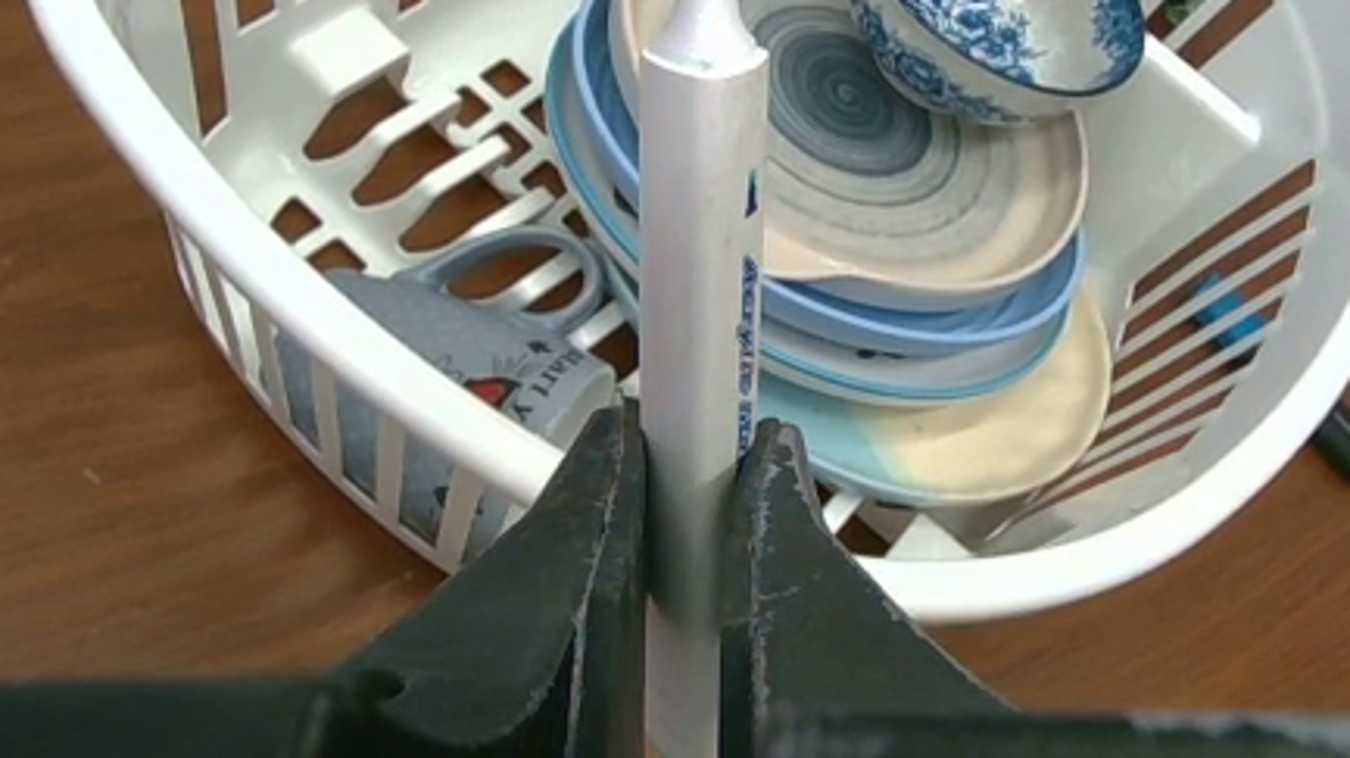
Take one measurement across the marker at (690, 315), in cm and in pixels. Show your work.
True span ≈ 1.2 cm
Endpoints: (640, 315), (759, 315)
Span in pixels = 759 - 640 = 119 px
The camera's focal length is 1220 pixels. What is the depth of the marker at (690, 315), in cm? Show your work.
Distance = focal length * true span / span in pixels = 1220 * 1.2 / 119 = 12.3 cm
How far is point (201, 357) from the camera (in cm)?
38.4
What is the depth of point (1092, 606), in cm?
44.2
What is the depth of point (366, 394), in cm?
23.1
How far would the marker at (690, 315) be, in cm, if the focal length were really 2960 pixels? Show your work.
Distance = focal length * true span / span in pixels = 2960 * 1.2 / 119 = 29.8 cm
